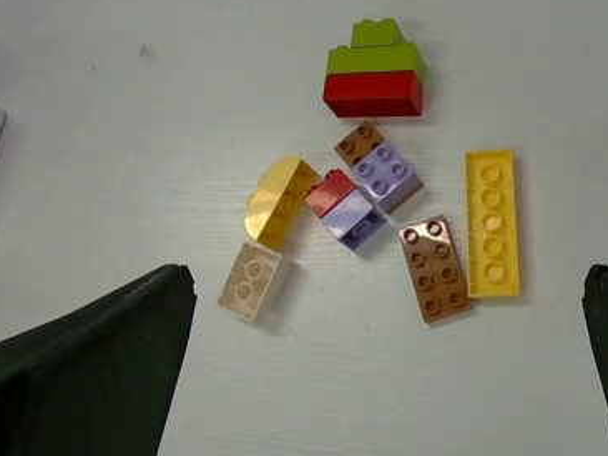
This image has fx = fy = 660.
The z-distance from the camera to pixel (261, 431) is forty-three centimetres.
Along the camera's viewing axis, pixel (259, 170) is forty-nine centimetres out.
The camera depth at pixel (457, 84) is forty-four centimetres.
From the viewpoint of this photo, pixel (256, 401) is forty-four centimetres away.
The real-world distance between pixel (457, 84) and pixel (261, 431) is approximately twenty-seven centimetres.
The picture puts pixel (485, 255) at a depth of forty centimetres.
